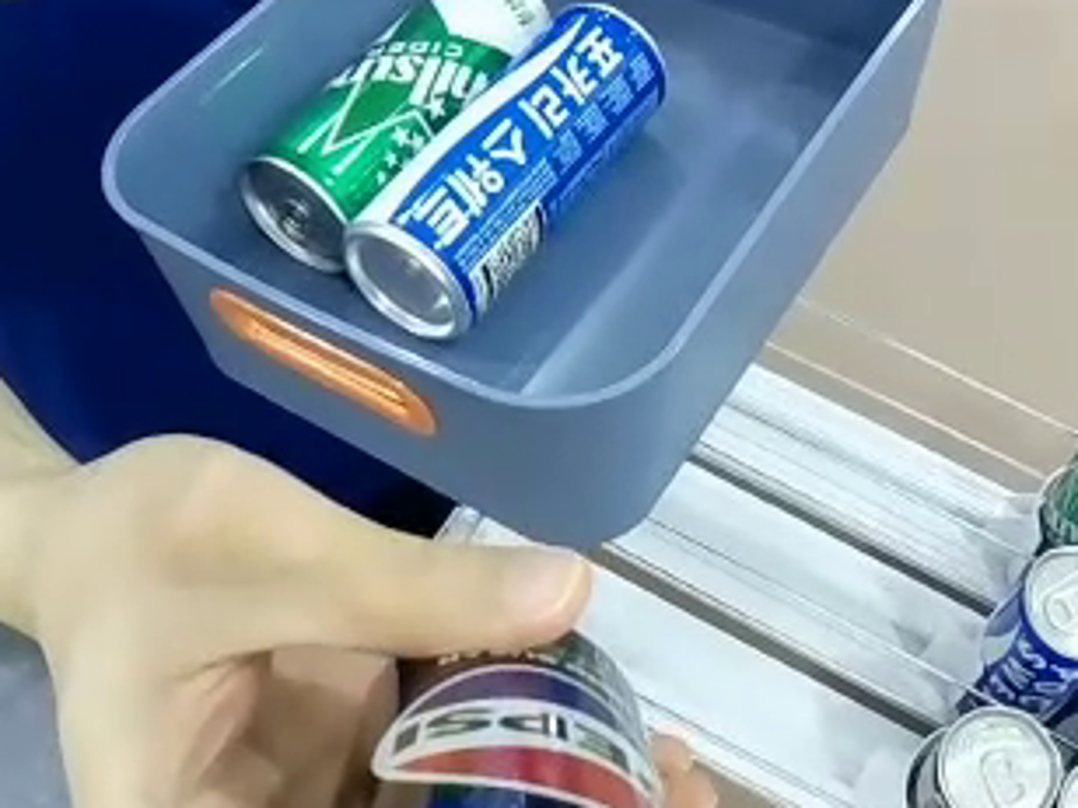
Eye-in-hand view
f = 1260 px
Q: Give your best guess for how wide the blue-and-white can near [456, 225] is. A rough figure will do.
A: About 48 mm.
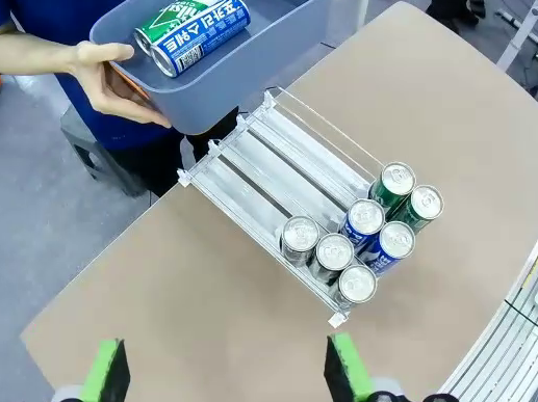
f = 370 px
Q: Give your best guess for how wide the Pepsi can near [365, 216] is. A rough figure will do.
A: About 64 mm.
